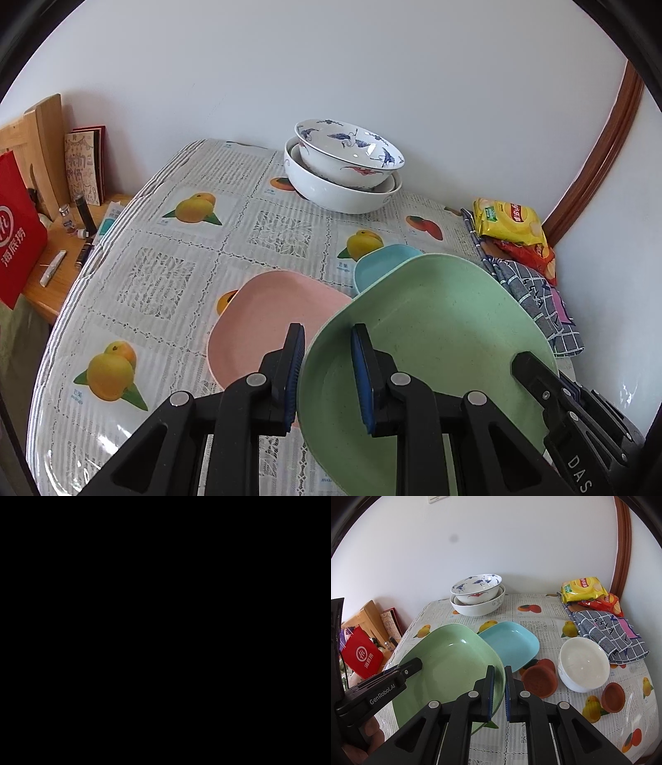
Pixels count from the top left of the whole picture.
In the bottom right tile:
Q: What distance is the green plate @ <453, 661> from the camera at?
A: 15.5 cm
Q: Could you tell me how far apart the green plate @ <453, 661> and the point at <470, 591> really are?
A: 38.4 cm
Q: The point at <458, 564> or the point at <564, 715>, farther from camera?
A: the point at <458, 564>
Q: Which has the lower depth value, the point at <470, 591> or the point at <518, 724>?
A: the point at <518, 724>
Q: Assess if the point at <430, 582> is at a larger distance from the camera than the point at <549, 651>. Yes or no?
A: yes
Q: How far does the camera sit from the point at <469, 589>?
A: 46.7 cm
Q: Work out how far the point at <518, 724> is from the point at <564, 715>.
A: 18.1 cm
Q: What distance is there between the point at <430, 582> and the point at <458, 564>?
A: 17.1 cm
